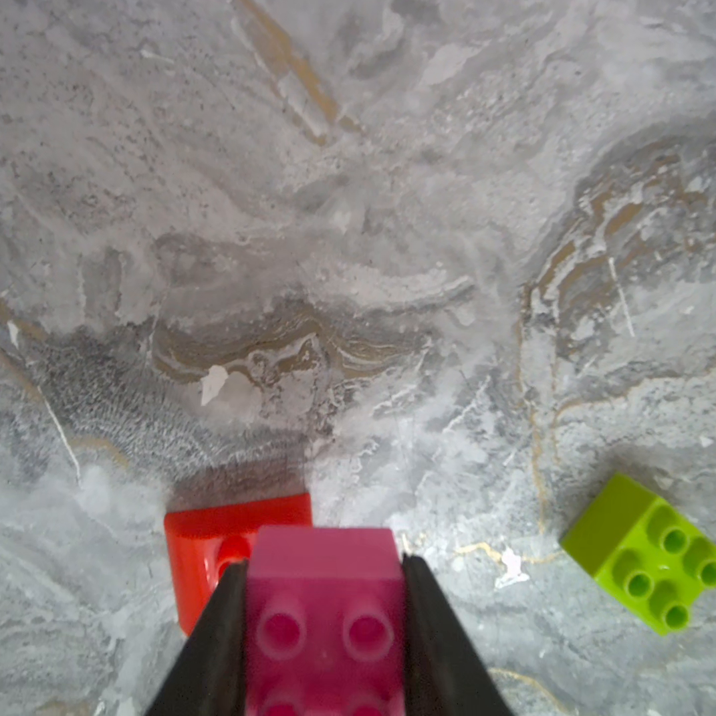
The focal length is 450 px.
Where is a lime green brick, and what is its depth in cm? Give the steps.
Pixel: (632, 541)
Edges: (612, 594), (680, 515)
Size in pixels = √((680 - 612)² + (594 - 515)²) = 104 px
Physical size ≈ 3.1 cm
Depth = focal length · physical size / size in pixels = 450 · 3.1 / 104 = 13.4 cm
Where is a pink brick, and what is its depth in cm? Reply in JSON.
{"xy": [324, 577], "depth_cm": 7.8}
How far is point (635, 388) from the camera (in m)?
0.151
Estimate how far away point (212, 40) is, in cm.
13.1
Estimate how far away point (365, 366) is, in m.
0.144
